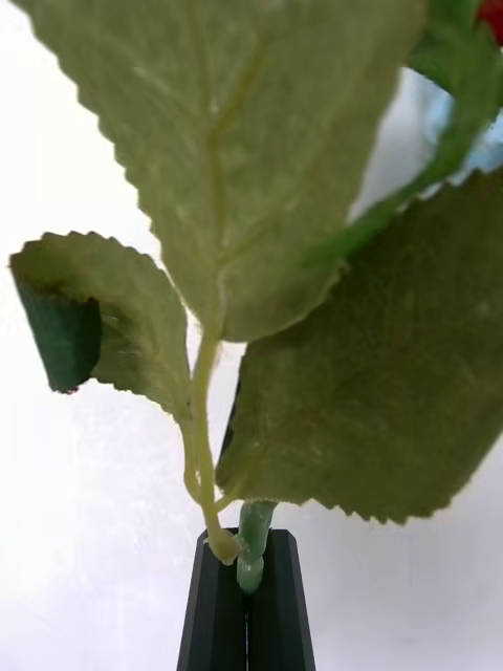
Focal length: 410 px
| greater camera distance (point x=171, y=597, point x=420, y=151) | point x=171, y=597 |
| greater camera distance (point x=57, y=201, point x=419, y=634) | point x=419, y=634 |
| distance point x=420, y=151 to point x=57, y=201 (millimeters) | 158 |
